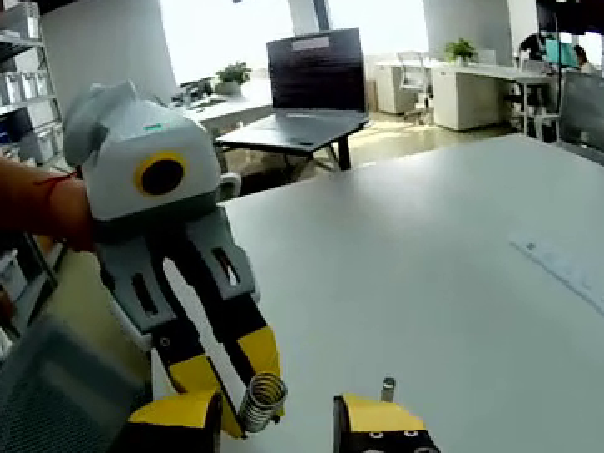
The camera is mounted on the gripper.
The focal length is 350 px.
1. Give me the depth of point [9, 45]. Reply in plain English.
I'd say 166.1 centimetres.
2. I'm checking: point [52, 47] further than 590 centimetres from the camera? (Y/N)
N
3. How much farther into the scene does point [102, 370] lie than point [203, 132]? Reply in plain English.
The gap is 14.6 centimetres.
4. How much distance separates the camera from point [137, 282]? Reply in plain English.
The camera is 16.8 centimetres from point [137, 282].
